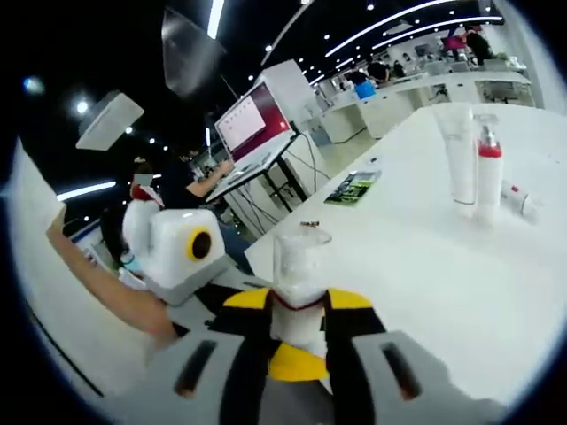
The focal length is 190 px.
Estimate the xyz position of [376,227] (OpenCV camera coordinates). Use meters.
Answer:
(0.153, 0.039, 0.334)

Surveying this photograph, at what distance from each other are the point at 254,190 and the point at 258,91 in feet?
4.426

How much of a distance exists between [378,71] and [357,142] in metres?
2.579

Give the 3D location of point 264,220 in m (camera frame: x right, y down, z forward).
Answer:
(-0.342, 0.140, 1.979)

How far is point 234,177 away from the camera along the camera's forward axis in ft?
1.839

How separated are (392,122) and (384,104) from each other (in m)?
0.320

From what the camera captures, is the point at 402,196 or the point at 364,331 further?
the point at 402,196

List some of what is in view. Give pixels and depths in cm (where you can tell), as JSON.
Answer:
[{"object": "white tube", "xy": [460, 159]}, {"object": "table", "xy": [425, 274], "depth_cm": 20.2}]

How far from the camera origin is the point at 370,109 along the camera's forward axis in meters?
2.534

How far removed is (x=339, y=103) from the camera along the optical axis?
329.8 centimetres

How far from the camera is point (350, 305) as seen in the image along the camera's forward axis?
0.285ft

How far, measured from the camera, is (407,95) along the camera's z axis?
1991 mm

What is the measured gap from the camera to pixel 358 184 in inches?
19.58

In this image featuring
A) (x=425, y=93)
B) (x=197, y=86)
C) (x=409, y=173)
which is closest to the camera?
(x=409, y=173)

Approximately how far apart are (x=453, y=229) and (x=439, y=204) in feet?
0.242

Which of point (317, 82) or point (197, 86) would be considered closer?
point (197, 86)

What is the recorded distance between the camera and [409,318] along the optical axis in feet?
0.554

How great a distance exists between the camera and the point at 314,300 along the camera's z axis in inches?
4.13
